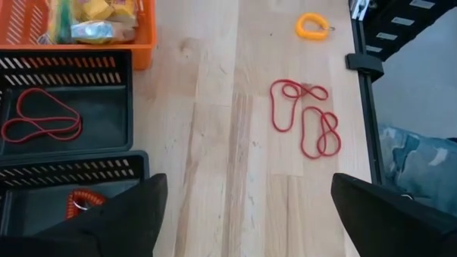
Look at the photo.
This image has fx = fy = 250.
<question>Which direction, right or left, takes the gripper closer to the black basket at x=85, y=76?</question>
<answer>left</answer>
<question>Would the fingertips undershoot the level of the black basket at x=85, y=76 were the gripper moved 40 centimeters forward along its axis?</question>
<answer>no</answer>
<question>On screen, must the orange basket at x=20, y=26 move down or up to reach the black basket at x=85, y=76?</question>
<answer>down</answer>
